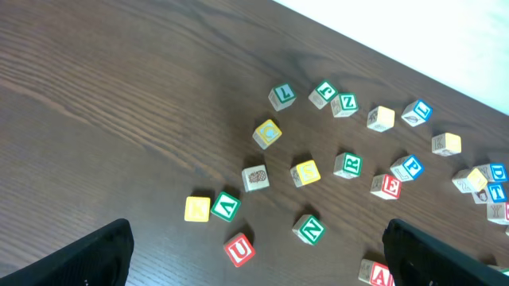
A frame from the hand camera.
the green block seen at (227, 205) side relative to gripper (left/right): Left.
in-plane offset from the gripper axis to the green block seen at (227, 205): Left: 4 centimeters, down: 15 centimeters.
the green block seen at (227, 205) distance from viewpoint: 34 centimeters.
